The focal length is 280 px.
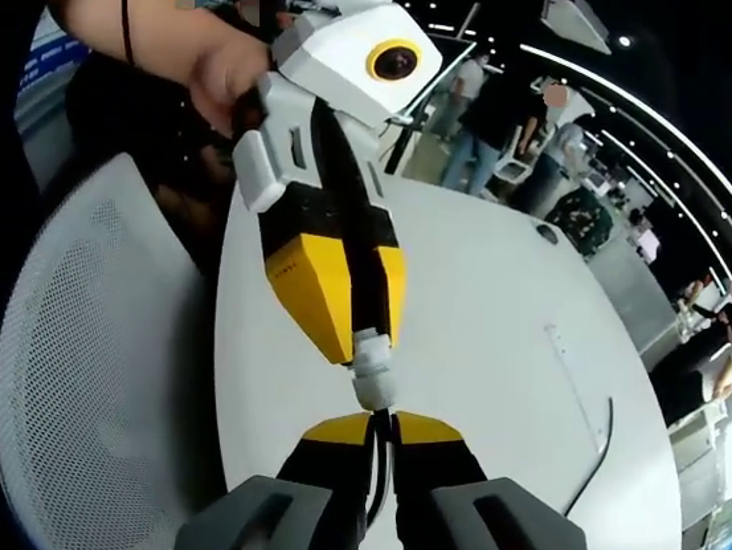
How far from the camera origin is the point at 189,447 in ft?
0.640

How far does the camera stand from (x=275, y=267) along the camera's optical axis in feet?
0.312

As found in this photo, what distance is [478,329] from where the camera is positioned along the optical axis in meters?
0.415

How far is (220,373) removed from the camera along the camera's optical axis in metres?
0.245

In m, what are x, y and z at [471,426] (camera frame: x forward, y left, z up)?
(0.298, -0.132, -0.190)

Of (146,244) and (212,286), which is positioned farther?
(212,286)

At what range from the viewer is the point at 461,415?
30.5 centimetres

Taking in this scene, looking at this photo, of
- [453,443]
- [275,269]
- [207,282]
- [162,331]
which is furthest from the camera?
[207,282]

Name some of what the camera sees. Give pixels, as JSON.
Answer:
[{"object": "small white cable gland", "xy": [373, 370]}, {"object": "thin dark cable", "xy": [381, 464]}]

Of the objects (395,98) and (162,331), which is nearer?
(395,98)

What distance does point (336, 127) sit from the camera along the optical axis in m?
0.134

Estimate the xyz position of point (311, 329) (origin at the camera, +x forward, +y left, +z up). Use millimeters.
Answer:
(98, 20, -19)

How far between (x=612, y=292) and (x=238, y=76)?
4.121 feet

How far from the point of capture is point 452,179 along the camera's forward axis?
101.04 inches

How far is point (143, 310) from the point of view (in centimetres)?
22.6

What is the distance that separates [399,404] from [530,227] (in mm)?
809

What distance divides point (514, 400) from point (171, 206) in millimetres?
816

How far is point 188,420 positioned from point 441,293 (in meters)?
0.395
